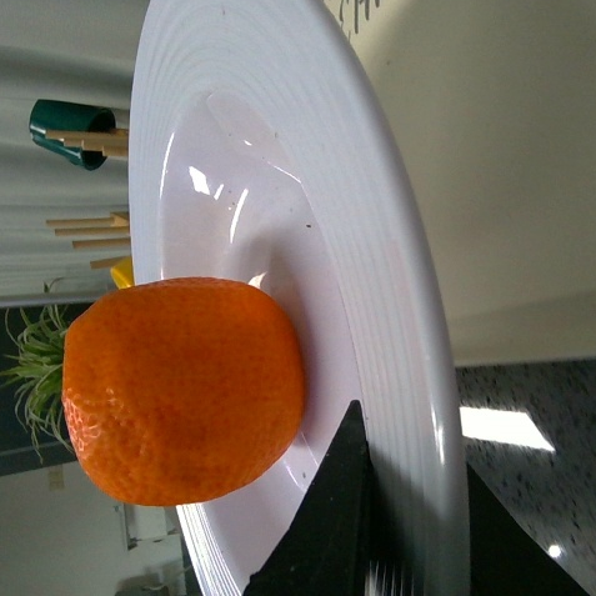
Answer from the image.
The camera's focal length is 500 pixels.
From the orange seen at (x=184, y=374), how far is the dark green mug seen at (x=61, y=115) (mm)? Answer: The orange seen at (x=184, y=374) and the dark green mug seen at (x=61, y=115) are 523 millimeters apart.
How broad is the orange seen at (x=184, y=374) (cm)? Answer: In reality, the orange seen at (x=184, y=374) is 6.3 centimeters wide.
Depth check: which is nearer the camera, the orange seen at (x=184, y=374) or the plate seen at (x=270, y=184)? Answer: Looking at the orange seen at (x=184, y=374) and the plate seen at (x=270, y=184), the camera sits closer to the orange.
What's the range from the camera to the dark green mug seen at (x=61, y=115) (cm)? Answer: The distance between the lens and the dark green mug seen at (x=61, y=115) is 52.7 centimeters.
